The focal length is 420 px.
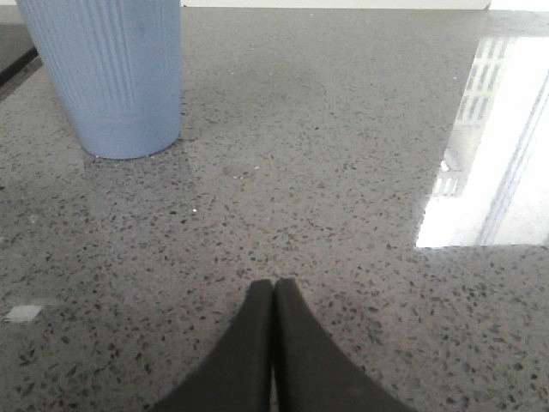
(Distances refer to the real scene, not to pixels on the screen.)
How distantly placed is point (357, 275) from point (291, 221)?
4.1cm

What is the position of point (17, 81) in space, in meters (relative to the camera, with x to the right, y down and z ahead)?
(-0.193, -0.085, 0.314)

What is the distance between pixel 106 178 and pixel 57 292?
0.075 meters

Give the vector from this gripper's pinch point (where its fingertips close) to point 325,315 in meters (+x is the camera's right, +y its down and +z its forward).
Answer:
(0.017, 0.012, 0.039)

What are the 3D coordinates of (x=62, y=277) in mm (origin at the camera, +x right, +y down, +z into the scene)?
(-84, 31, 164)

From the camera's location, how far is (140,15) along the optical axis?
0.602 feet

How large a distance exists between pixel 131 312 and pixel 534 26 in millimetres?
536

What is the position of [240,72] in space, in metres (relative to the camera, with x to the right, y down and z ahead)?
(-0.031, -0.102, 0.345)

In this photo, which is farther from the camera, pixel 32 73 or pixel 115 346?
pixel 32 73

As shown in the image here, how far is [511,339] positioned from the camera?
0.496 feet

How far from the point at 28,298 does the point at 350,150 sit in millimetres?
178

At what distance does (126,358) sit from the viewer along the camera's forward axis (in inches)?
5.50

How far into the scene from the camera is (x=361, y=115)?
0.289 meters

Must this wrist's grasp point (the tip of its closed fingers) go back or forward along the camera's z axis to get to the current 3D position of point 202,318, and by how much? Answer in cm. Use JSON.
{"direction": "forward", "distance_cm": 3.6}

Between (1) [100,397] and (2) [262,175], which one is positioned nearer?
(1) [100,397]

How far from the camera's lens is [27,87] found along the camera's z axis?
0.999ft

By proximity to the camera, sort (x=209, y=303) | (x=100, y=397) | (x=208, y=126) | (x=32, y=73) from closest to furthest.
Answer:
(x=100, y=397), (x=209, y=303), (x=208, y=126), (x=32, y=73)

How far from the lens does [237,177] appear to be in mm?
225

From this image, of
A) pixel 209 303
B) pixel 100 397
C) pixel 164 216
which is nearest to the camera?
pixel 100 397

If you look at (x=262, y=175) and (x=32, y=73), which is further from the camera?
(x=32, y=73)

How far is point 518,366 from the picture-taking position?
14.3 cm

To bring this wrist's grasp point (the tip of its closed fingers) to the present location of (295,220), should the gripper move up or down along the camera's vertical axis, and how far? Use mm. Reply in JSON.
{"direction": "up", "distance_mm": 21}

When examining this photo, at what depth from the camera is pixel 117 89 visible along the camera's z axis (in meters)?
0.203

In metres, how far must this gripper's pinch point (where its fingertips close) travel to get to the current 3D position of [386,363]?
0.050

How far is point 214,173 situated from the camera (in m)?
0.226

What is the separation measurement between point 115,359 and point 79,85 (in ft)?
0.424

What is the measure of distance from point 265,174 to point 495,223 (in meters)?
0.116
